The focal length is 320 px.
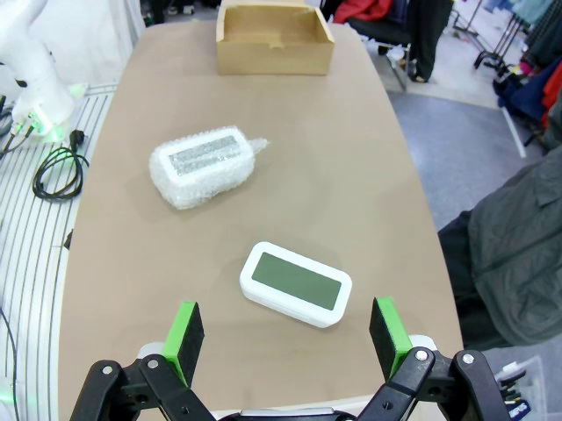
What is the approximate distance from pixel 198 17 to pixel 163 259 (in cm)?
269.5

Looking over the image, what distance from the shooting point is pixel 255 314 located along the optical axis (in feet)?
1.35

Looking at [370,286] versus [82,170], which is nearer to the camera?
[370,286]

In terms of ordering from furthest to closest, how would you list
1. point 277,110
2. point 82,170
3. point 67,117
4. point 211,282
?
1. point 67,117
2. point 82,170
3. point 277,110
4. point 211,282

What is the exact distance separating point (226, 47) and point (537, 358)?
196.7cm

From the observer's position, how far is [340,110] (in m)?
0.61

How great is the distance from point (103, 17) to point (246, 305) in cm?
179.9

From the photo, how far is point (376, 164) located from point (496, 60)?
10.762 ft

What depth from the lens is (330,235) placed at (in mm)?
476

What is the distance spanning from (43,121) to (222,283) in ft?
2.23

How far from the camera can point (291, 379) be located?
37.2cm

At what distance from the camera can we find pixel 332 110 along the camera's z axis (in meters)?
0.61

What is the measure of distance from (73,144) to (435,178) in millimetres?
1815

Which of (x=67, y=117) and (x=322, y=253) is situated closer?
(x=322, y=253)

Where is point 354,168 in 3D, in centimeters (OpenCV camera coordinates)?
(12.7, -8.3, 54.2)

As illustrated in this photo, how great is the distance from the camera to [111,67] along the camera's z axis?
5.403 ft

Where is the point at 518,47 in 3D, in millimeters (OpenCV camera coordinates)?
(3194, -2272, 2996)

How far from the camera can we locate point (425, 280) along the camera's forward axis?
453 millimetres

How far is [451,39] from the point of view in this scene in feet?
9.18

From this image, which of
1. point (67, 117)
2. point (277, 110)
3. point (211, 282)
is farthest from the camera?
point (67, 117)

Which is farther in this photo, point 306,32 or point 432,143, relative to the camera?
point 432,143

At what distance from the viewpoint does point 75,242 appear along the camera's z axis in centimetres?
43.1

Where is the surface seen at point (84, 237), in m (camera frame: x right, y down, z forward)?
(-0.309, 0.033, 0.437)
